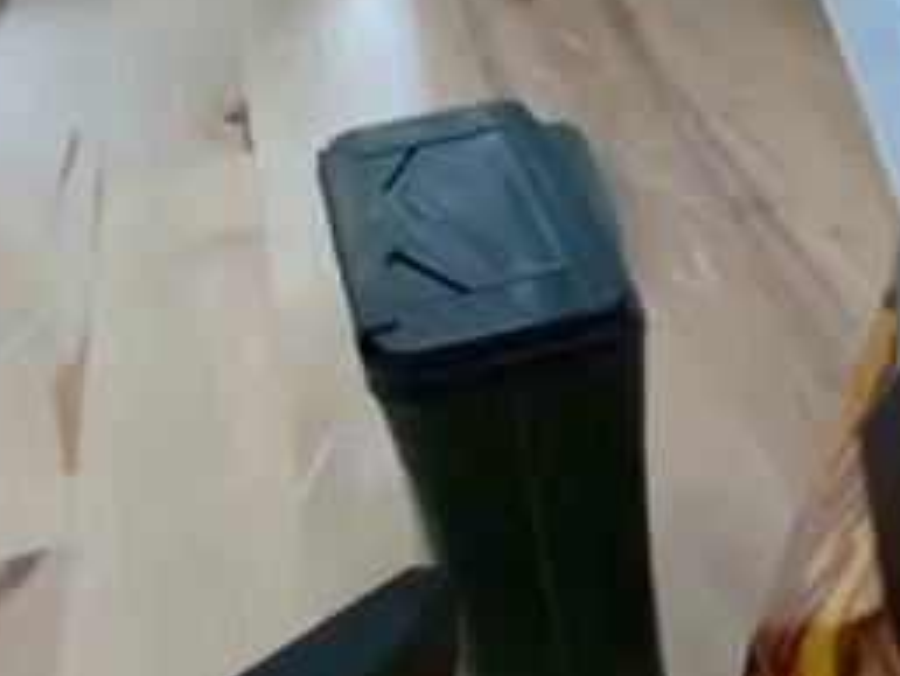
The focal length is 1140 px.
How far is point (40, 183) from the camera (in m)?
0.33
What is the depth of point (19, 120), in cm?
36.3
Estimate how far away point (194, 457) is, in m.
0.23
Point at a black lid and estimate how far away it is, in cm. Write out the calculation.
Location: (471, 222)
Opposite edges: (346, 269), (607, 203)
Apparent span = sqrt((607 - 346)**2 + (269 - 203)**2) = 269 px
Physical span ~ 3.3 cm
Depth = focal length * physical span / apparent span = 1140 * 3.3 / 269 = 14.0 cm
